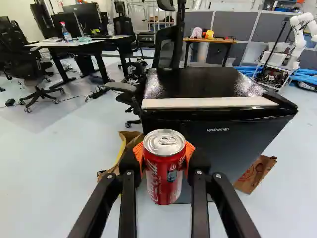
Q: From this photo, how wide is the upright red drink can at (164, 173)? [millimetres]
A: 45 millimetres.
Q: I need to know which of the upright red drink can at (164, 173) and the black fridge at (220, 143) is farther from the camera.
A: The black fridge.
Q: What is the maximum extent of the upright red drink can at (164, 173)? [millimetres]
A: 117 millimetres.
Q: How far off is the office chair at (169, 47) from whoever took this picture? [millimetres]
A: 759 millimetres.
